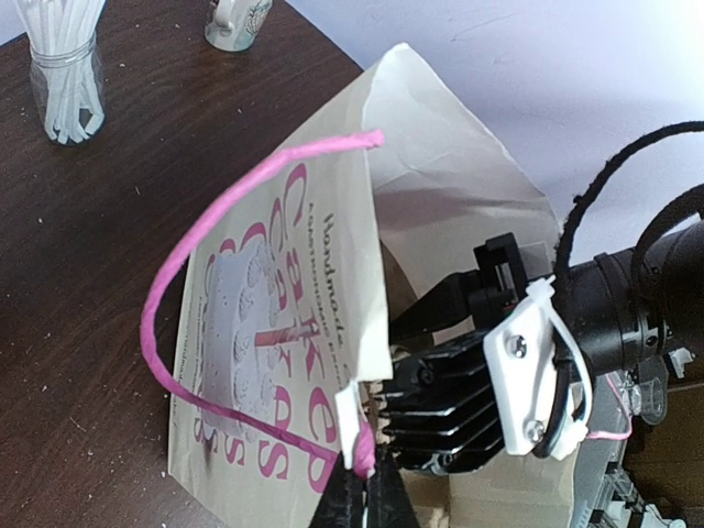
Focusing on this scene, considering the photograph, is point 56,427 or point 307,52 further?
point 307,52

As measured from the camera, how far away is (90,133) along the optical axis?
0.304 metres

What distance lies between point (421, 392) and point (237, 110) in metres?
0.431

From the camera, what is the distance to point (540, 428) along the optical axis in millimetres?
94

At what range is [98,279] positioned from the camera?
0.284 m

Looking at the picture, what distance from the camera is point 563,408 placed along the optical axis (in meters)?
0.096

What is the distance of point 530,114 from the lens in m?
0.510

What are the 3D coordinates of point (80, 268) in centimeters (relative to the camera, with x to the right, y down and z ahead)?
(-26.3, -0.6, 27.7)

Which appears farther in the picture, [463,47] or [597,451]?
[597,451]

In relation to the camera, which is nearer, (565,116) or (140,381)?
(140,381)

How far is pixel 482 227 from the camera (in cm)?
20.8

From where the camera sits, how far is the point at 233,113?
407 millimetres

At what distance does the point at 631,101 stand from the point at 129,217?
0.668 metres

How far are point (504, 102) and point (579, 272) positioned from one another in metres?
0.483

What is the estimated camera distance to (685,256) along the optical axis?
0.097 meters

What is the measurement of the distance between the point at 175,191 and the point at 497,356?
35.9cm

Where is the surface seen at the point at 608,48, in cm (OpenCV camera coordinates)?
(34.9, -32.0, 37.6)
